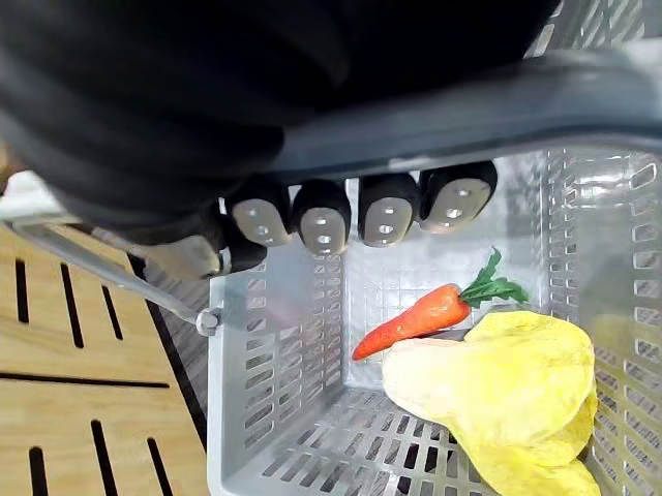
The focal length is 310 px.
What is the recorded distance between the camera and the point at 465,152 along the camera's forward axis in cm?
6.4

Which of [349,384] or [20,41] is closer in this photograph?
[20,41]

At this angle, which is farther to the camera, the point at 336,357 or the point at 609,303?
the point at 336,357

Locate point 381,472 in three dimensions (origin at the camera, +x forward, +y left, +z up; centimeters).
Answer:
(23.1, -4.3, -15.8)

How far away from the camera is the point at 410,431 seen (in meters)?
0.273

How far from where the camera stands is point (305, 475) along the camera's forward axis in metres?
0.237

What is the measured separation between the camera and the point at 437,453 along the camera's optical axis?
244 mm

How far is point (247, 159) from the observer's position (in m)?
0.062

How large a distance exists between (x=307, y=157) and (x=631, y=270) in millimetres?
184

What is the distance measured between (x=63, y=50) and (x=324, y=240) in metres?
0.064

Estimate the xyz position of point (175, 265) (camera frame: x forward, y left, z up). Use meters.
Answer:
(0.088, 0.042, -0.001)

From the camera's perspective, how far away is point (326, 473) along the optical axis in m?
0.237

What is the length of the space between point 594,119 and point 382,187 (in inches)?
1.59

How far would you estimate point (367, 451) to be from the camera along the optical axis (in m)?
0.258

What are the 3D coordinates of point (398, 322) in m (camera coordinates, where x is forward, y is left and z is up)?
(0.343, -0.084, -0.069)

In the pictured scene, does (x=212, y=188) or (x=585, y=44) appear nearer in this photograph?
(x=212, y=188)

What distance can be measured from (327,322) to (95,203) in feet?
0.967

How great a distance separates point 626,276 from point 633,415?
0.073 metres

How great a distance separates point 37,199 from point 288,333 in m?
0.218

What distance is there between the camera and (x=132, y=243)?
0.254 ft

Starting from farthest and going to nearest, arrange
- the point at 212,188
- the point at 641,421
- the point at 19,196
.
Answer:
the point at 641,421, the point at 19,196, the point at 212,188

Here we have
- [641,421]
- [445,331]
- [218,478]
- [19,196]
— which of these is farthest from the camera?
[445,331]

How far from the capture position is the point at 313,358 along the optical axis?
318 millimetres
